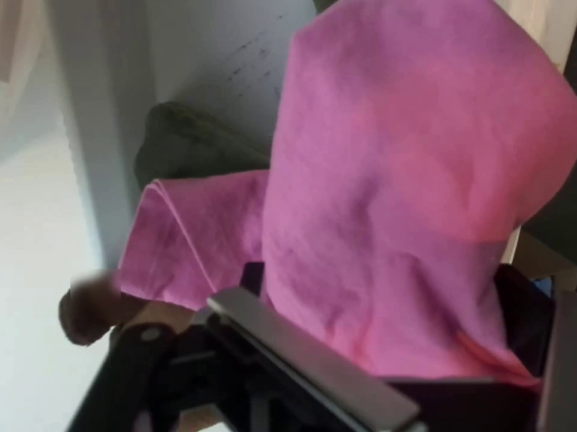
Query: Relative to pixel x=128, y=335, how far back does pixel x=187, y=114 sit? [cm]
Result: Behind pixel x=128, y=335, at a greater camera distance, sits pixel x=187, y=114, by 12.1cm.
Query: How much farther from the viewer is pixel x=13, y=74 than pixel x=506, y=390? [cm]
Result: The range offset of pixel x=13, y=74 beyond pixel x=506, y=390 is 10.3cm.
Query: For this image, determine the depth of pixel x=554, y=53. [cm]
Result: The distance from the camera to pixel x=554, y=53 is 25.6cm.
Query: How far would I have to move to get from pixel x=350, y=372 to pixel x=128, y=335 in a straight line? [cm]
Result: Going straight from pixel x=350, y=372 to pixel x=128, y=335 covers 5.2cm.
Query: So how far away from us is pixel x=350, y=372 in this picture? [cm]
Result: From where the picture was taken, pixel x=350, y=372 is about 8.6cm away.
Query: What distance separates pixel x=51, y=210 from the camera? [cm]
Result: The estimated depth of pixel x=51, y=210 from the camera is 24.1cm.
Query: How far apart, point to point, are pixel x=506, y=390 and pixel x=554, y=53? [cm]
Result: Taking depth into account, pixel x=506, y=390 and pixel x=554, y=53 are 23.7cm apart.
